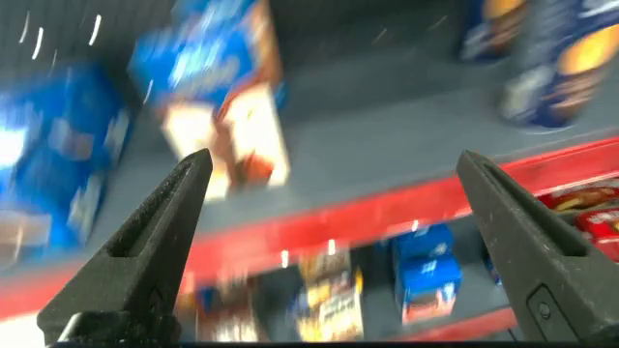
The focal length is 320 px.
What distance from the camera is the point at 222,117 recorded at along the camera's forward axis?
0.24 m

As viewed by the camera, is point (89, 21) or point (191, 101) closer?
point (191, 101)

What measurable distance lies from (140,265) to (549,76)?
300 mm

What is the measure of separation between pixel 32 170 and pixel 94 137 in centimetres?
9.2

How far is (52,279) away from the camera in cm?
25.8

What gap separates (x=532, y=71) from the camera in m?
0.25

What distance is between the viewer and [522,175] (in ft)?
0.82

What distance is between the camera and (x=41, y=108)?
11.60 inches

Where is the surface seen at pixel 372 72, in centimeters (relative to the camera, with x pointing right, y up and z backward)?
(8.5, 13.7, -40.6)

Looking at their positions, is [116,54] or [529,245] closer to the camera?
[529,245]

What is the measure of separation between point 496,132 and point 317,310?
13.12 inches

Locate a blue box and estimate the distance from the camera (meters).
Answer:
(226, 106), 0.240 meters

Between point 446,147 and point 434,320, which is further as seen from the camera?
point 434,320

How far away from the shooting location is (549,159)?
24.4cm

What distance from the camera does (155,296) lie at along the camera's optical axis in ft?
0.26

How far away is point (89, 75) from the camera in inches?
13.79

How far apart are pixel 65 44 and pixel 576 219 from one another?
79.5 centimetres

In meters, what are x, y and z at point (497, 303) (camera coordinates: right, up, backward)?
(0.342, -0.225, -0.557)
